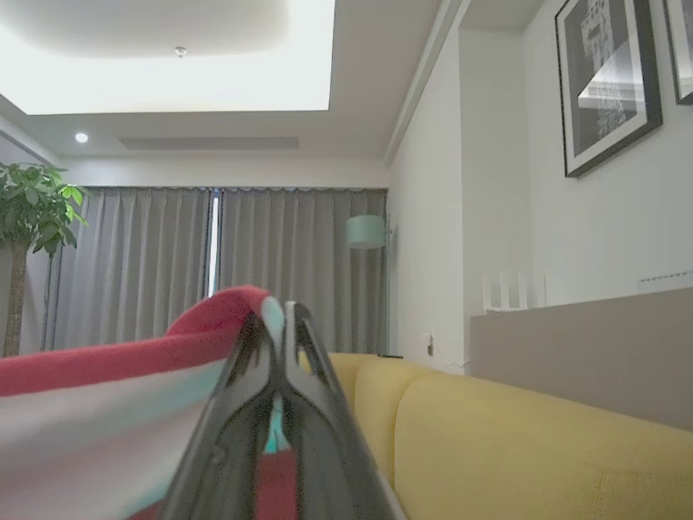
**Question:** camera distance: the surface at (x=435, y=388) less than the surface at (x=310, y=86)? Return a boolean.
**Answer:** true

**Question:** From the camera, how far is the surface at (x=160, y=184) (metres)?
**Answer:** 3.66 m

**Question:** Is the surface at (x=512, y=265) farther from the camera than the surface at (x=640, y=360)? Return a boolean.
**Answer:** true

**Question:** Guess how far the surface at (x=659, y=133) is from the lens. In metres, please.
**Answer:** 1.28 m

**Question:** From the viewpoint of this shot, is the surface at (x=141, y=46) under 4 m away? Return a boolean.
**Answer:** true

**Question:** how far apart the surface at (x=512, y=265) and the surface at (x=640, y=360)
In metres, please.
**Answer:** 1.00 m

**Question:** Judging from the image, how far is the surface at (x=160, y=184) from the surface at (x=310, y=86) (metres)?
**Answer:** 1.61 m

**Question:** What is the direct line distance between the surface at (x=659, y=133) and the surface at (x=141, y=46) (metres)?
**Answer:** 2.43 m

